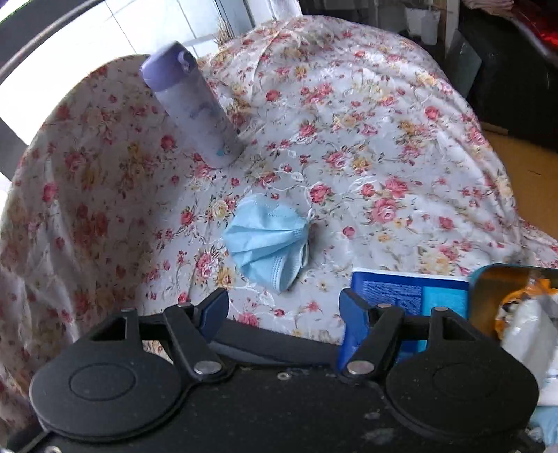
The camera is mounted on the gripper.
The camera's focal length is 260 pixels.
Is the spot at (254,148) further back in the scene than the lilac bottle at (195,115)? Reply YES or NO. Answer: YES
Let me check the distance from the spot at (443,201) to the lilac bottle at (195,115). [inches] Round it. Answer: 11 inches
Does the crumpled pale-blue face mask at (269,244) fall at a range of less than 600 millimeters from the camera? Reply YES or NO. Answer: YES
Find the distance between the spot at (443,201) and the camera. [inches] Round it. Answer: 9 inches
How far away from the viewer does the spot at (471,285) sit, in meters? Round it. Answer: 0.16 meters
